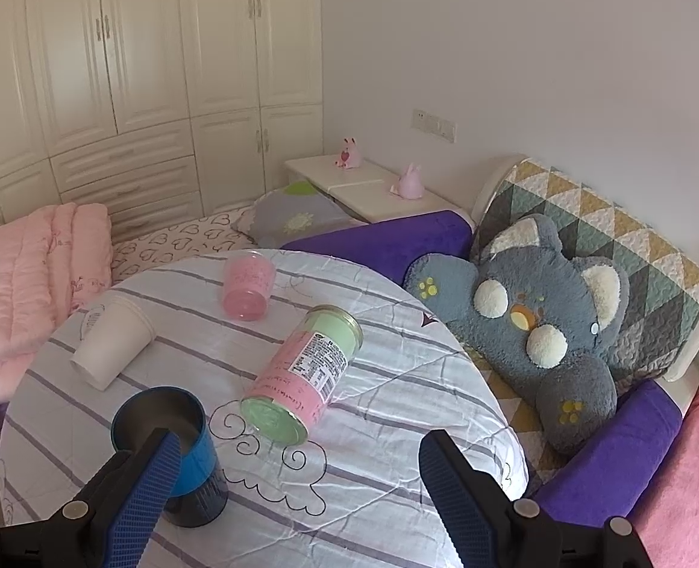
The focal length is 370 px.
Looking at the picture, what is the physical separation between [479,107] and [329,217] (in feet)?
2.271

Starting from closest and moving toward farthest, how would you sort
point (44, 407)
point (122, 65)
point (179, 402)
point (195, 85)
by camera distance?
point (179, 402) < point (44, 407) < point (122, 65) < point (195, 85)

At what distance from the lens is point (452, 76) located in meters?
1.212

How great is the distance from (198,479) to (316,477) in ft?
0.371

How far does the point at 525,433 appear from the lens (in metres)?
0.683

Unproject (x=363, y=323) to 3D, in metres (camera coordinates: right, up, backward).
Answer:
(0.017, -0.047, -0.449)

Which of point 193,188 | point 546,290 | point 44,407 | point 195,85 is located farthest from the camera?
point 193,188

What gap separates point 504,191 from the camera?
983 mm

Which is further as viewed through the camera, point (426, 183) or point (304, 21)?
point (304, 21)

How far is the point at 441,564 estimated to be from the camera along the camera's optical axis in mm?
225

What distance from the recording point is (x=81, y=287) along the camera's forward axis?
2.854ft

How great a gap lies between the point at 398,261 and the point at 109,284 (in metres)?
0.834

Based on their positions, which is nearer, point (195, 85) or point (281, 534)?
point (281, 534)

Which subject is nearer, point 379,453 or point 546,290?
point 379,453

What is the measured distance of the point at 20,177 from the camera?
1.301 metres

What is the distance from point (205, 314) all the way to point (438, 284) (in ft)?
1.968

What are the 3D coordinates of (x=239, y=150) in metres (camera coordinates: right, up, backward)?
(-0.599, 0.778, -1.970)

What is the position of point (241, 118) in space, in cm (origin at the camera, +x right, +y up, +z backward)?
(-56.2, 94.1, -187.5)

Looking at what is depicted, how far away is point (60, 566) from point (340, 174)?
5.675 feet

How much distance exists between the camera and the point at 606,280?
0.669 metres

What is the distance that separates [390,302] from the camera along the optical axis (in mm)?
487

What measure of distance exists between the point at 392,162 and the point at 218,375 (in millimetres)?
1529

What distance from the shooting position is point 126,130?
61.36 inches
